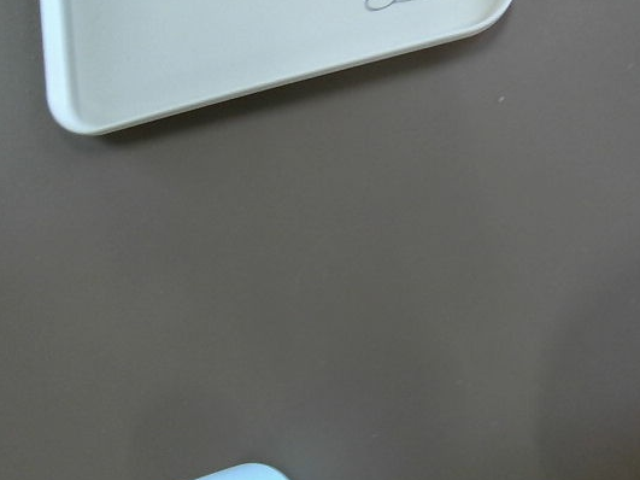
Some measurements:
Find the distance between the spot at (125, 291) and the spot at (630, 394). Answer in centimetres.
Around 29 centimetres.
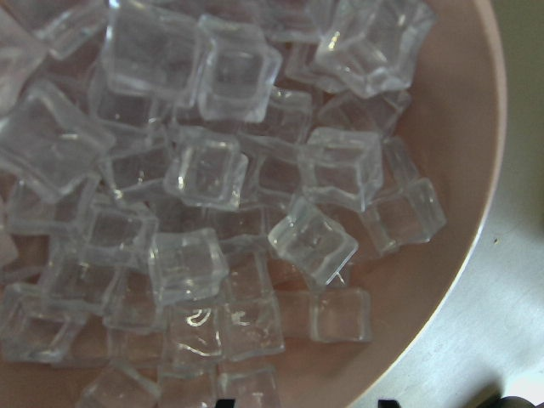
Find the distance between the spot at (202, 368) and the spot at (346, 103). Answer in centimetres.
Around 12 centimetres.
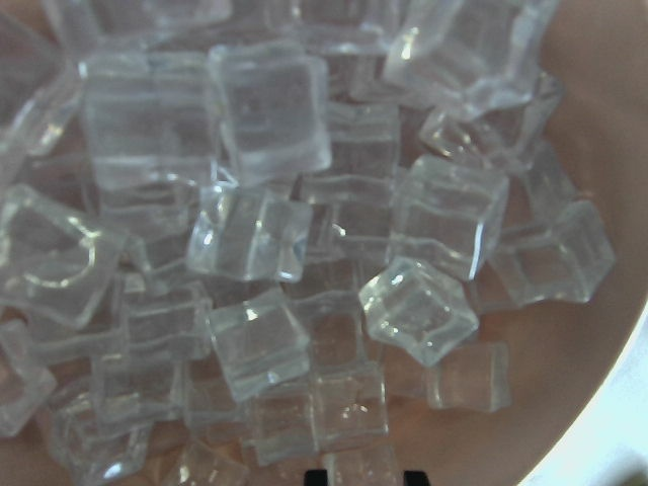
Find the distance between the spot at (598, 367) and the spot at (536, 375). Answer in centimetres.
Around 2 centimetres.
